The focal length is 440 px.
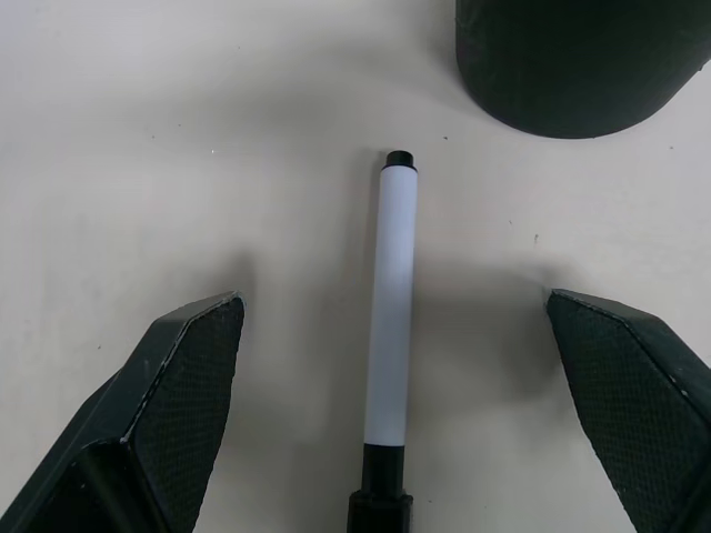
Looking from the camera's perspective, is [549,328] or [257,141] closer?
[549,328]

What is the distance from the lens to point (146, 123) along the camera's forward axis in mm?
130

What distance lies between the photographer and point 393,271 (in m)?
0.10

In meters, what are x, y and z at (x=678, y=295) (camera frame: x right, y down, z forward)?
(0.074, 0.006, 0.098)

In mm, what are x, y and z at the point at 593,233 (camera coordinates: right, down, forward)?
(58, -9, 105)

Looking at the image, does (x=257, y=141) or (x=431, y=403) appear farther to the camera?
(x=257, y=141)

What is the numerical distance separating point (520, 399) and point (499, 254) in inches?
1.32

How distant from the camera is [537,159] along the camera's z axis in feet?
0.37

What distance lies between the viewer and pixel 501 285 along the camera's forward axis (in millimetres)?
103

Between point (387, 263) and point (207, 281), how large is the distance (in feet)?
0.15

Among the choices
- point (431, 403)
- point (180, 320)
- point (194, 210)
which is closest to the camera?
point (180, 320)

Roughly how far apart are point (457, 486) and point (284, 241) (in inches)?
2.73

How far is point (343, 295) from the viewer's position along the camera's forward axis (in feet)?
0.35

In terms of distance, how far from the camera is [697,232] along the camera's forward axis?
10.1 cm

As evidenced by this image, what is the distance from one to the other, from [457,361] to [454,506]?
0.099 ft

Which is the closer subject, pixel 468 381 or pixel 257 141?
pixel 468 381

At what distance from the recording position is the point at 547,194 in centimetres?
10.9

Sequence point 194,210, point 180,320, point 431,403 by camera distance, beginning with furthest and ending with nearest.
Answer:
point 194,210
point 431,403
point 180,320

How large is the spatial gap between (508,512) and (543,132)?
3.65 inches

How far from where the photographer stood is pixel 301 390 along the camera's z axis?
0.10 metres

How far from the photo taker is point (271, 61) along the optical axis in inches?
5.08

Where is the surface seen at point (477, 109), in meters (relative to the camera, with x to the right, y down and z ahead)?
(0.034, -0.044, 0.118)

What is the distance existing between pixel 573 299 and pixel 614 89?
5.1 cm
